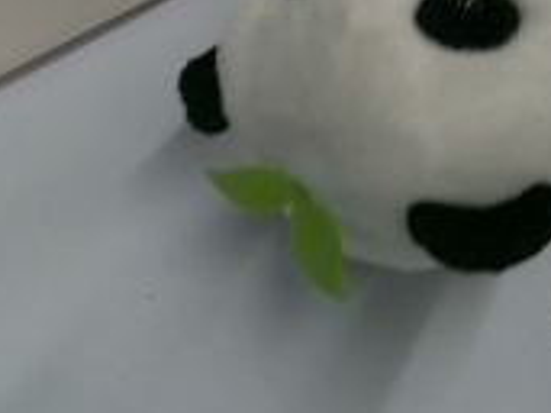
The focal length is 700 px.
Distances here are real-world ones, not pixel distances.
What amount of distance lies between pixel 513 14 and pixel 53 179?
0.19 metres

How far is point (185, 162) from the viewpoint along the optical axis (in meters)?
0.30

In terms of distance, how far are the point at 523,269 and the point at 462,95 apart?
121mm

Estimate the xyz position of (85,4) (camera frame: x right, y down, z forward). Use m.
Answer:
(-0.094, -0.099, 0.331)

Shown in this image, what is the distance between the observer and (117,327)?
0.25m

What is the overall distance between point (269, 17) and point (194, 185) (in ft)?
0.35

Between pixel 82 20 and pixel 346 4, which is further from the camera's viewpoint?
pixel 82 20

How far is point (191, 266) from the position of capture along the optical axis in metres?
0.27

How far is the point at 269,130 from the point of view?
8.29 inches

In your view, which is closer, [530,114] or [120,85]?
[530,114]

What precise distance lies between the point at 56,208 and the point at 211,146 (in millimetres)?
73

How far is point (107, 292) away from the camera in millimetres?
256

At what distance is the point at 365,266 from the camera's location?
0.28 m

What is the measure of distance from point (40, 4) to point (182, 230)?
128 mm

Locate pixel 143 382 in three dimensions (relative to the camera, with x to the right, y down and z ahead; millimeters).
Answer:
(-44, 58, 235)

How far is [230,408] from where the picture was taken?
9.16 inches

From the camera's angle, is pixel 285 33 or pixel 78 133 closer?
pixel 285 33

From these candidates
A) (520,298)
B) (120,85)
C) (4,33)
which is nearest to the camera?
(520,298)

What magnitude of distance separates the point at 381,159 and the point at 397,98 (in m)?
0.02

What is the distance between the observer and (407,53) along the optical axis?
182mm

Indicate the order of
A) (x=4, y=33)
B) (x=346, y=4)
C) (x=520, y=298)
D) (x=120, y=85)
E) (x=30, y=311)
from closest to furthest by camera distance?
(x=346, y=4), (x=30, y=311), (x=520, y=298), (x=4, y=33), (x=120, y=85)

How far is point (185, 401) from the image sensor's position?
0.23 m

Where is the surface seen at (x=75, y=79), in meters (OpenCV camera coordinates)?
(-0.098, -0.062, 0.332)
